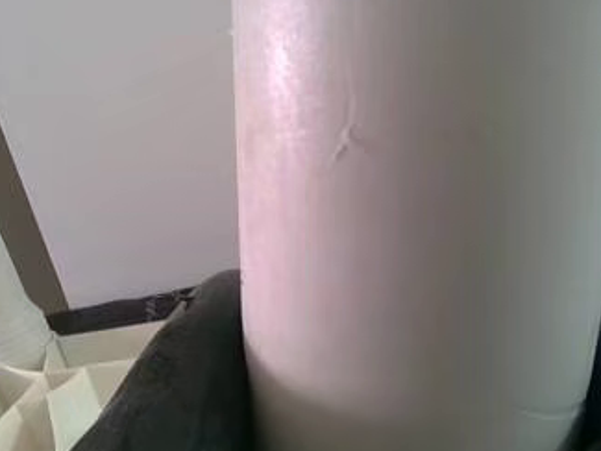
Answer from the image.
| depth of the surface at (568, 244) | 6.1cm |
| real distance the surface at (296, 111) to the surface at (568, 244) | 2.5cm |
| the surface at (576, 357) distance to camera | 6.5cm |
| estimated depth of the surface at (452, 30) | 5.6cm |
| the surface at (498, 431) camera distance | 6.3cm |
